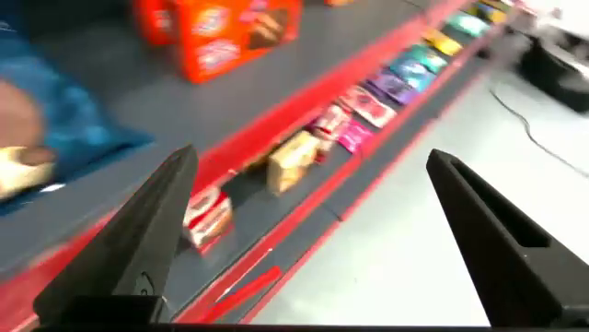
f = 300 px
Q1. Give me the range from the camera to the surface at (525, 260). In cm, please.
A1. Roughly 7.2 cm.

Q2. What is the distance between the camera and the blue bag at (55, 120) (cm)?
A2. Roughly 23.5 cm.

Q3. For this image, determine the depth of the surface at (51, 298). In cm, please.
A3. Roughly 6.1 cm.

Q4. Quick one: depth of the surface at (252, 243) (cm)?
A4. Roughly 70.2 cm.

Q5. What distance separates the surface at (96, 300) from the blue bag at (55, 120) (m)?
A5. Roughly 0.237 m.

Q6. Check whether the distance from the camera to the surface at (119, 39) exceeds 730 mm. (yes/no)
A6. No.

